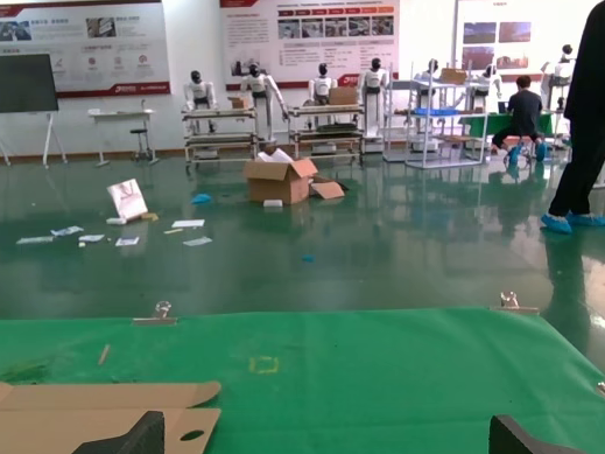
Let me know the depth of point 78,369.
a) 1.4 feet
b) 2.1 feet
Answer: b
Depth estimate for point 143,224, please.
a) 8.7 feet
b) 21.2 feet
c) 13.6 feet
Answer: c
Tell me how far into the scene point 128,246 sits, measured from the camera.
a) 21.4 feet
b) 38.9 feet
c) 70.6 feet
d) 11.8 feet
Answer: d
Let me check the distance from point 143,224 to point 78,369.
a) 8.5 feet
b) 12.1 feet
Answer: b
what depth is point 276,93 at
a) 33.9 feet
b) 23.3 feet
c) 16.1 feet
Answer: b
Give me the range from the camera to point 556,154.
a) 11.7 feet
b) 50.5 feet
c) 24.3 feet
d) 105.0 feet
Answer: c
From where the camera sits, does point 309,140 lie nearer than point 305,237?
a) Yes
b) No
Answer: b
